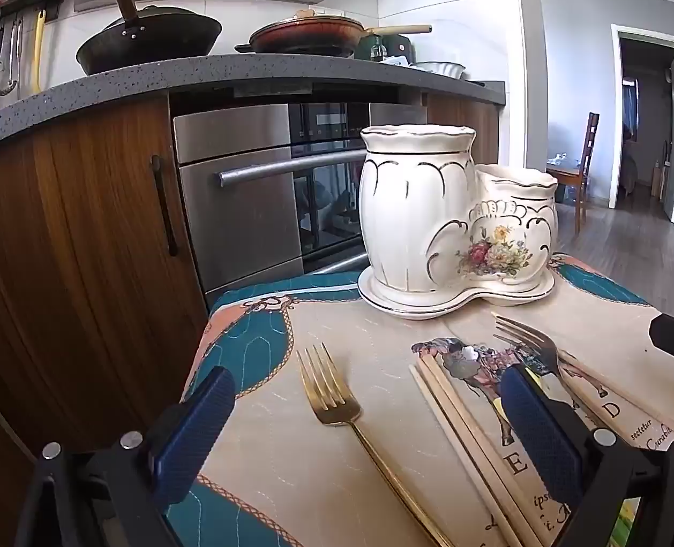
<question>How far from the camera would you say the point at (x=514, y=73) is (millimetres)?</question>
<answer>853 millimetres</answer>
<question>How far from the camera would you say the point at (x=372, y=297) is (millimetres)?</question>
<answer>266 millimetres</answer>
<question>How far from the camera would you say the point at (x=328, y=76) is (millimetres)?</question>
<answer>513 millimetres</answer>
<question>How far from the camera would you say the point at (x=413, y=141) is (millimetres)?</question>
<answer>197 millimetres</answer>
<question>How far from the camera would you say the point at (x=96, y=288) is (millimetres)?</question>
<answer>400 millimetres</answer>
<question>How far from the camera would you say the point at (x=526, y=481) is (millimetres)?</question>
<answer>123 millimetres</answer>
